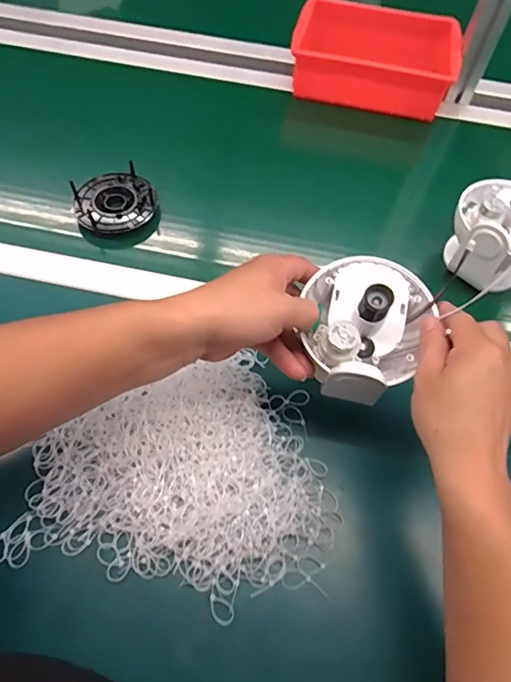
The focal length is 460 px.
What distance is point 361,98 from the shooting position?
707mm

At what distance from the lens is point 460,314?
357 millimetres

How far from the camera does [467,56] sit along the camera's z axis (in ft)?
2.220

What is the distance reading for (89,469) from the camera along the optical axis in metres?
0.417

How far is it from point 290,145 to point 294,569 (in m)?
0.707

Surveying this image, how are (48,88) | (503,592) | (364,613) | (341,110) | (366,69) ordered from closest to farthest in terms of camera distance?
1. (503,592)
2. (364,613)
3. (366,69)
4. (341,110)
5. (48,88)

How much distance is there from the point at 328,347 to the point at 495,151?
62.9cm

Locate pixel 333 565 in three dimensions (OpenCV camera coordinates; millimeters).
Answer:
(76, 220, 446)

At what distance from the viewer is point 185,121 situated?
860 mm

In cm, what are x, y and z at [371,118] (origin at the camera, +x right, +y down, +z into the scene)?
(19.0, -36.3, 75.7)

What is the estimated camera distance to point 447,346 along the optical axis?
1.129 ft

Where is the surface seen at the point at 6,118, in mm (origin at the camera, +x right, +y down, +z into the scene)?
(-444, -395, 828)

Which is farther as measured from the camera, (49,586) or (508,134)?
(508,134)

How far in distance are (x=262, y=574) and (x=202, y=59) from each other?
2.707 feet

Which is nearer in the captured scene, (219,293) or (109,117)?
(219,293)

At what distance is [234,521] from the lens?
38.8 centimetres

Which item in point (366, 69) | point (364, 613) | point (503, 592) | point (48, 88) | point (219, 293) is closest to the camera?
point (503, 592)

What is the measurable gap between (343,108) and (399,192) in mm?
227

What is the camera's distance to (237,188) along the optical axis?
934 millimetres

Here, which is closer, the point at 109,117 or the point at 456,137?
the point at 456,137

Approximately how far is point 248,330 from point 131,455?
0.169 m

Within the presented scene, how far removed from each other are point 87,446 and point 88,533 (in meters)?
0.075

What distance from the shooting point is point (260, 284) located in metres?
0.343
